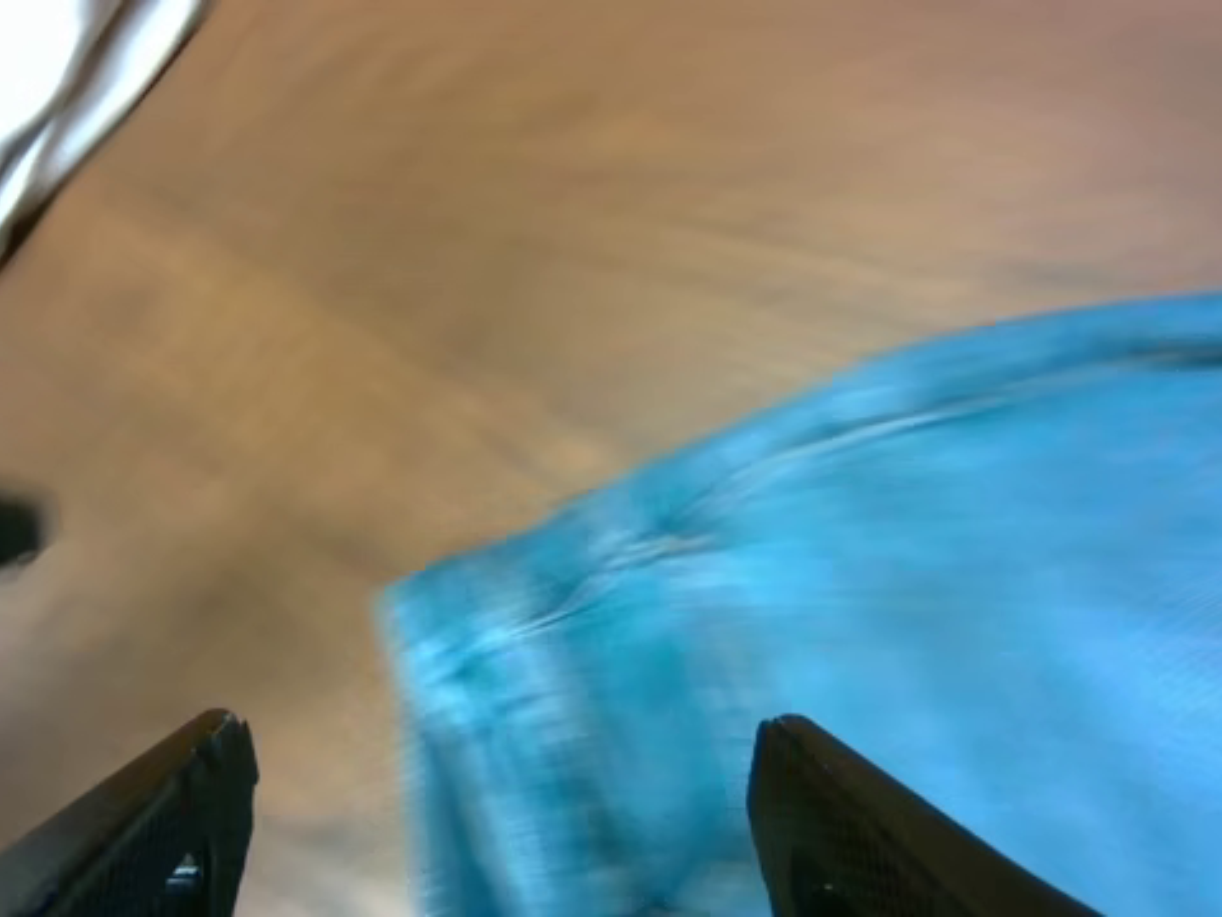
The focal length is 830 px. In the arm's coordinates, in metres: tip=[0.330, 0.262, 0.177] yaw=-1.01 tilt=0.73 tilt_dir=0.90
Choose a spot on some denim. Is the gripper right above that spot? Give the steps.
Denim: pixel (915, 587)
Spot straight below the gripper: (649, 704)
Error right in the image ~ 0.070 m
Error up in the image ~ 0.030 m
Image right, in the arm's axes = (cos(yaw), sin(yaw)) = (cos(-1.01), sin(-1.01)) = (0.532, -0.847)
Image up, in the arm's axes = (-sin(yaw), cos(yaw)) = (0.847, 0.532)
Move = error right * image right + error up * image up = 0.070 * (0.532, -0.847) + 0.030 * (0.847, 0.532) = (0.063, -0.043) m
New position = tip + move = (0.330, 0.262) + (0.063, -0.043) = (0.393, 0.219) m
Distance to move = sqrt(0.063**2 + (-0.043)**2) = 0.076 m
Lined up (within 0.02 m)? 0.076 >= 0.02, so no
